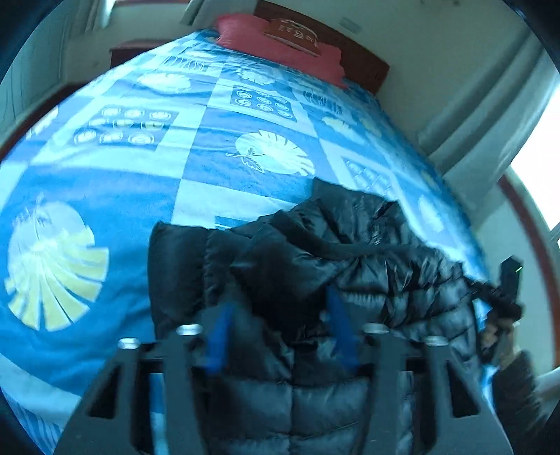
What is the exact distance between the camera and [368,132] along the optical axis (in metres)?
0.661

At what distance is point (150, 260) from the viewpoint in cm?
12.8

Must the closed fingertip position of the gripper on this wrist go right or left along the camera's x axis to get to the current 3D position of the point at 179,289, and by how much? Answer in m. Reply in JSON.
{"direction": "left", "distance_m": 0.064}

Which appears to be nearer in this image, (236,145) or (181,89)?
(236,145)

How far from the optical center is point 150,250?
131 mm

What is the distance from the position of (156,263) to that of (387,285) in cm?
18.1

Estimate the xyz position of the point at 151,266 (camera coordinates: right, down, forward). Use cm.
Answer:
(-8.9, 2.2, 12.6)

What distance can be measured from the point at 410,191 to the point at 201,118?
1.844 feet

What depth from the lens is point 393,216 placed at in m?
0.328

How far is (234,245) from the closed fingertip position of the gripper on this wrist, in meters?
0.046

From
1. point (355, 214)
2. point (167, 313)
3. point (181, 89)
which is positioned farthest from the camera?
point (181, 89)

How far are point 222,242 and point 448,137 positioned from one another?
46.02 inches

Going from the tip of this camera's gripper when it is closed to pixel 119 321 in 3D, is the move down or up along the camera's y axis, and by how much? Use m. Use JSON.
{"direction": "down", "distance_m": 0.032}

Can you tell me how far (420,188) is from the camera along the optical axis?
60.2 cm

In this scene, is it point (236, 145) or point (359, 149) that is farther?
point (359, 149)

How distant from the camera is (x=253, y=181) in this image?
271mm

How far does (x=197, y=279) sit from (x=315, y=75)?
1.220 metres

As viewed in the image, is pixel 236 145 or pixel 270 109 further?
pixel 270 109

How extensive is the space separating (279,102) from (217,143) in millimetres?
301

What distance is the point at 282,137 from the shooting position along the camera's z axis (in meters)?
0.377

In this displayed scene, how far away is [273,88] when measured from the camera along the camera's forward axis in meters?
0.542

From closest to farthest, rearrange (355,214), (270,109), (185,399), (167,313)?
(185,399) < (167,313) < (355,214) < (270,109)

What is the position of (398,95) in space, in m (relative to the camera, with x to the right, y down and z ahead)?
(0.839, -1.015, 1.144)

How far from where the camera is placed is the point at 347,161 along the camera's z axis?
43.9 cm

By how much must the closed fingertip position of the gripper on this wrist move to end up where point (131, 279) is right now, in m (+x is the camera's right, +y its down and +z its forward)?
(-0.123, 0.002, 0.011)

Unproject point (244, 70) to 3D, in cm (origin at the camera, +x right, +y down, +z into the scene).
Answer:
(-13.0, -55.6, 56.4)

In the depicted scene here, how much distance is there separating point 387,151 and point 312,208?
22.32 inches
